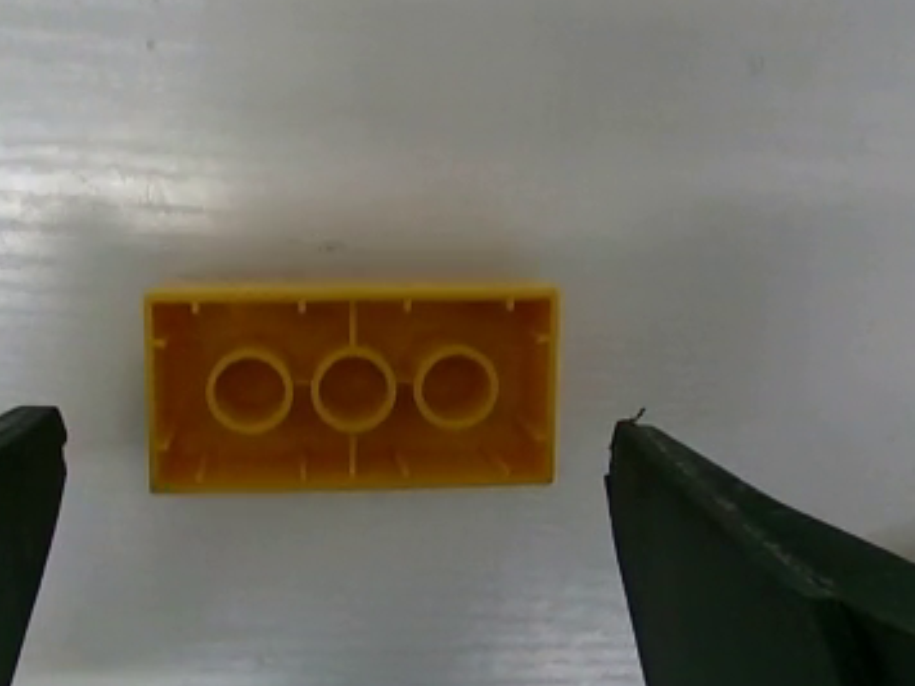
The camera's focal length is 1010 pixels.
end effector tip to the yellow-orange rectangular plastic brick located at (353, 386) distance: 1.3 cm
